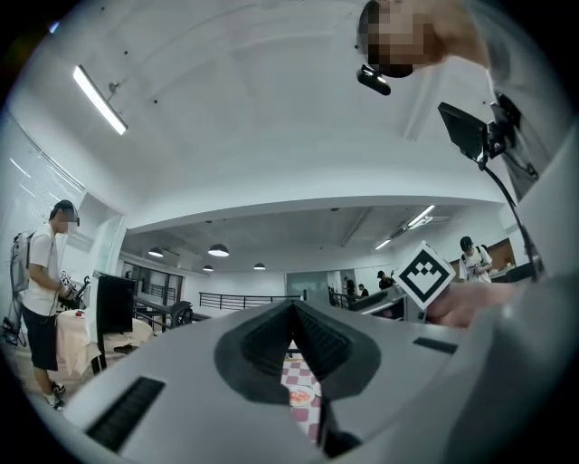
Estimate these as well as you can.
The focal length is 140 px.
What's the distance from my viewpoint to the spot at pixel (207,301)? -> Depth: 6.72 m.
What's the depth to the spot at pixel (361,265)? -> Around 5.96 m.
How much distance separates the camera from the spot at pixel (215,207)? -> Approximately 1.52 m.
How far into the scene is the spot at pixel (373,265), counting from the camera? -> 5.87 m.
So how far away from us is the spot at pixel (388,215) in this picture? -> The camera is 4.10 m from the spot at pixel (388,215).
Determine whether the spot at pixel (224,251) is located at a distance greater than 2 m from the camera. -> yes
